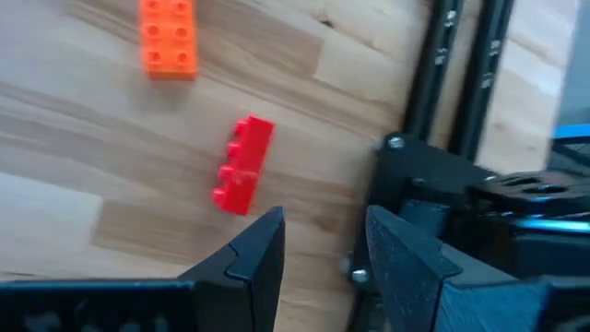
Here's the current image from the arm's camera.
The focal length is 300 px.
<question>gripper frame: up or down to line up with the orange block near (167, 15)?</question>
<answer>up</answer>
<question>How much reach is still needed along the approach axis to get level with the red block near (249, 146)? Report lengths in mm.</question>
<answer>approximately 93 mm</answer>
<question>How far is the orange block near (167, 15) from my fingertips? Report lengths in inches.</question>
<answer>approximately 6.7 in</answer>
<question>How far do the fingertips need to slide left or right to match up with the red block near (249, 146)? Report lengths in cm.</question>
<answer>4.4 cm to the left</answer>
